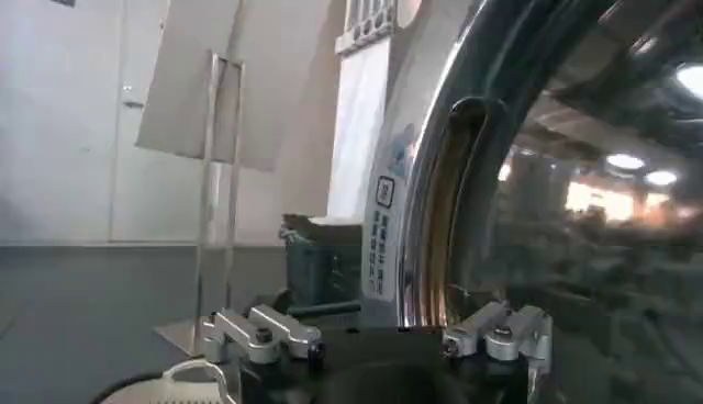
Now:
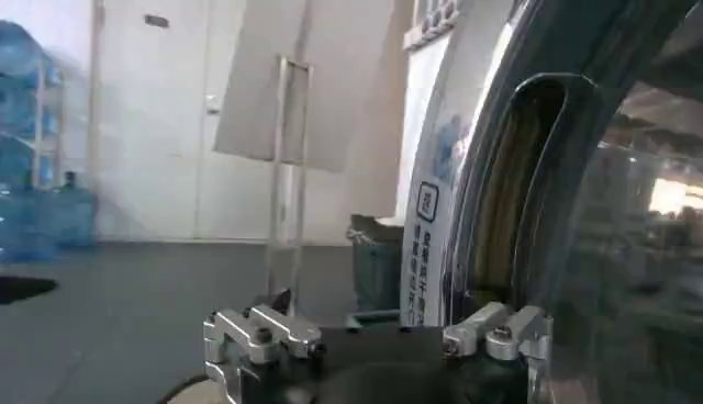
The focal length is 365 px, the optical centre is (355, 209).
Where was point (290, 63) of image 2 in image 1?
[221, 59]
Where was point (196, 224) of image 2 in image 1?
[110, 226]
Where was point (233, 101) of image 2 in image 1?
[159, 95]
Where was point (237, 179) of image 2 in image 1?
[159, 177]
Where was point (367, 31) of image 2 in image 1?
[301, 33]
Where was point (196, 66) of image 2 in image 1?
[110, 53]
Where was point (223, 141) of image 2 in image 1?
[147, 136]
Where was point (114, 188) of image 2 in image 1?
[6, 185]
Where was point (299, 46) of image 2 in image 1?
[232, 42]
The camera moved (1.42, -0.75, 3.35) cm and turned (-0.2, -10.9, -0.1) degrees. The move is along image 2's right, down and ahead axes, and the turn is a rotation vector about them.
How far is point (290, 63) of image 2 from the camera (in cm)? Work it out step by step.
Match in image 1: (221, 59)
Lens distortion: small
With the camera's turn undone = (221, 59) rotated by (0.2, 10.9, 0.1) degrees = (296, 65)
Parallax in x = 296 - 290 = 6 px, too small to triangulate
Depth by eye: about 129.9 cm
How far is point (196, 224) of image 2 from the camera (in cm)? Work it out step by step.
Match in image 1: (110, 226)
Lens distortion: small
With the camera's turn undone = (110, 226) rotated by (0.2, 10.9, 0.1) degrees = (200, 223)
Parallax in x = 200 - 196 = 4 px, too small to triangulate
Depth by eye: about 274.6 cm
